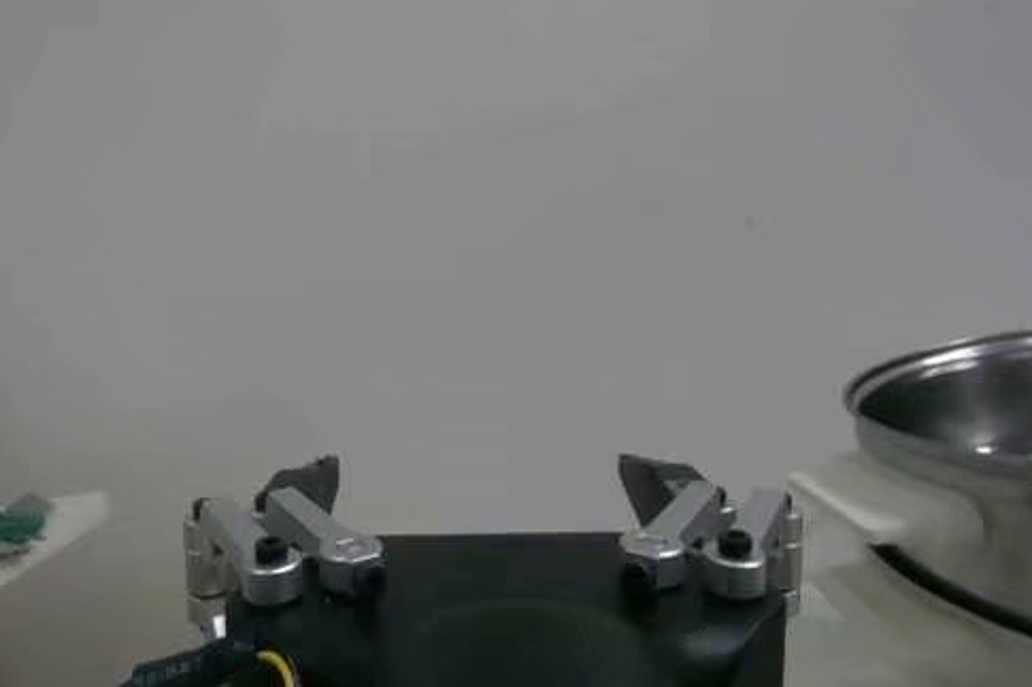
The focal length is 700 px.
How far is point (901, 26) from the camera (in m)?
0.588
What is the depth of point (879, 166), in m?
0.597
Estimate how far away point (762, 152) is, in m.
0.606
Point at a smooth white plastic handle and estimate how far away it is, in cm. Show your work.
Pixel: (899, 511)
Opposite edges: (806, 472), (966, 541)
Size in pixels = √((966 − 806)² + (541 − 472)²) = 174 px
Actual size ≈ 7.8 cm
Depth = focal length × actual size / size in pixels = 700 × 7.8 / 174 = 31.4 cm
